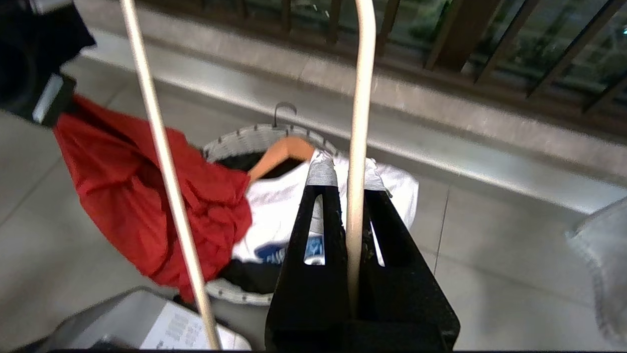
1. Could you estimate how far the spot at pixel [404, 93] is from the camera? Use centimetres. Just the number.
82.2
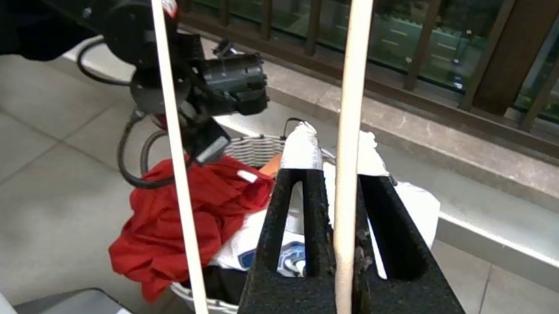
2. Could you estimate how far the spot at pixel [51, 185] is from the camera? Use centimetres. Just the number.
127.5
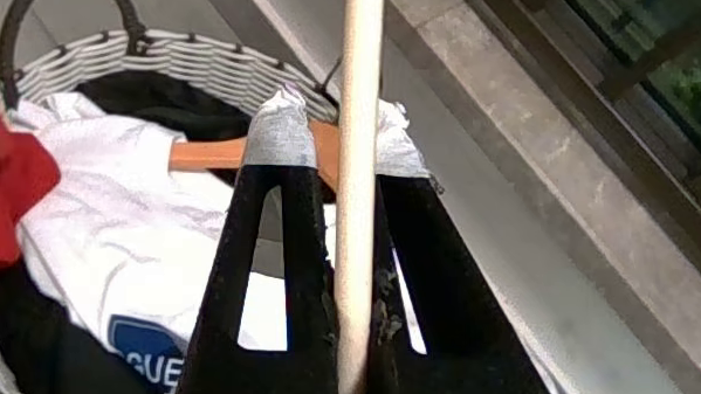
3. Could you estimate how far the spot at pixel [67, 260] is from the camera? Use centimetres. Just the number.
50.6
